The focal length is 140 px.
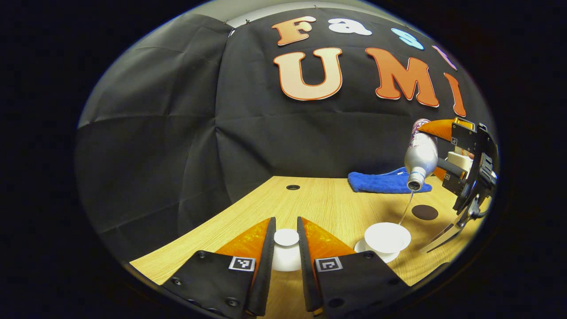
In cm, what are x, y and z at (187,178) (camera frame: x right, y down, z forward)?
(-39.2, 7.5, 47.5)

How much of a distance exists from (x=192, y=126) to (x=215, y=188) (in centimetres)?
35.7

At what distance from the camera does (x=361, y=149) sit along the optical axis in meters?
0.559

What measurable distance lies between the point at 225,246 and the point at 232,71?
0.818 m

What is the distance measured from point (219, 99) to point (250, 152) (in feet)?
1.186

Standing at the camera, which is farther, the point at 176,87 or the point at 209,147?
the point at 209,147

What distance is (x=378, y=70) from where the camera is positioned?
1.250 ft

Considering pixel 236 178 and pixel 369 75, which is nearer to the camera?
pixel 369 75

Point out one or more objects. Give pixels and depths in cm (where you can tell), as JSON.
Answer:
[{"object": "open white teacup", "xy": [387, 237], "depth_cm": 15.0}, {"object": "silver water bottle", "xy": [421, 154]}, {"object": "folded blue towel", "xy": [383, 181], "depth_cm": 45.5}, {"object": "wooden desk", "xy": [319, 204], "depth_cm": 41.5}, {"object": "round dark brown coaster", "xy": [425, 212]}, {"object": "white teacup lid", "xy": [286, 252], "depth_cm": 9.0}]

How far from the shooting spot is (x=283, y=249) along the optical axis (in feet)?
0.308

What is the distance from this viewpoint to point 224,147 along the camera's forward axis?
0.678m

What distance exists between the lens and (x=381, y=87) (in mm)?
414

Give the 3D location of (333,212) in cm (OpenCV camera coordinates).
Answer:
(13.8, 15.9, 35.7)

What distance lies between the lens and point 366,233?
0.573ft

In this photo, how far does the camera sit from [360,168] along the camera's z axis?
590 millimetres

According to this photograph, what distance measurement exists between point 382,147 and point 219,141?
777 mm

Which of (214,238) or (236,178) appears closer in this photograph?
(214,238)

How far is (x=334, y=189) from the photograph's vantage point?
1.735ft
